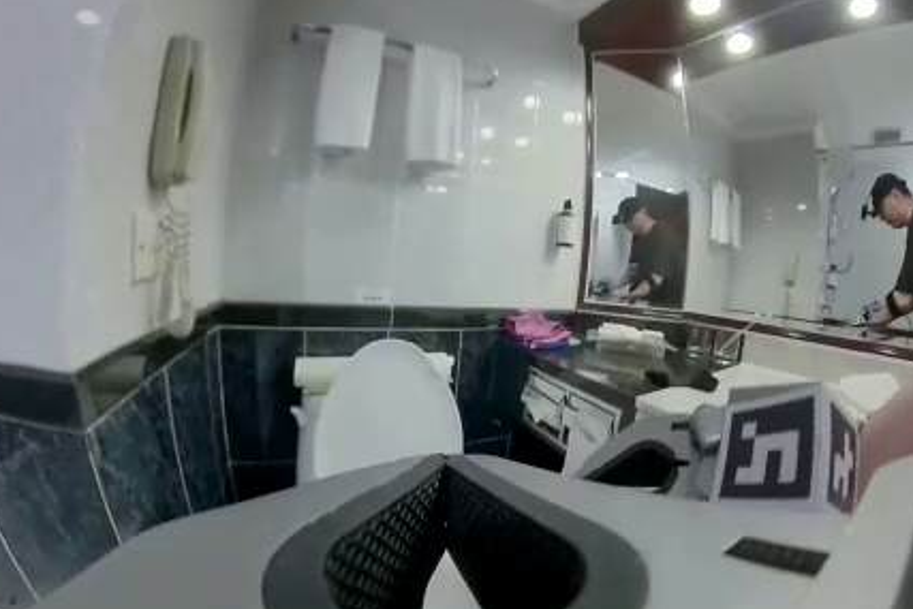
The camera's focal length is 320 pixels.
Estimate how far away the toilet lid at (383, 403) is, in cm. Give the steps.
Physical span ≈ 30.3 cm
Endpoints: (318, 414), (449, 392)
Apparent span = √((449 - 318)² + (414 - 392)²) = 133 px
Distance from the camera = focal length · physical span / apparent span = 320 · 30.3 / 133 = 72.9 cm
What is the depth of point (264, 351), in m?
0.788
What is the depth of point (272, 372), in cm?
80.2
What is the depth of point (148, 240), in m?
0.346
